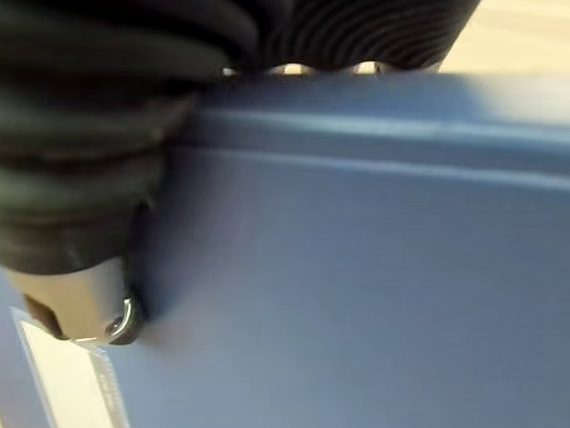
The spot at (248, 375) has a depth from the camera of 0.10 m.
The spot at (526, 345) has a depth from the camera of 0.07 m.
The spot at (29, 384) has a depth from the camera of 0.12 m.
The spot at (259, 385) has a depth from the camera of 0.10 m.
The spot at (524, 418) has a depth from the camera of 0.07 m.
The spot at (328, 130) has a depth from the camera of 0.07 m.
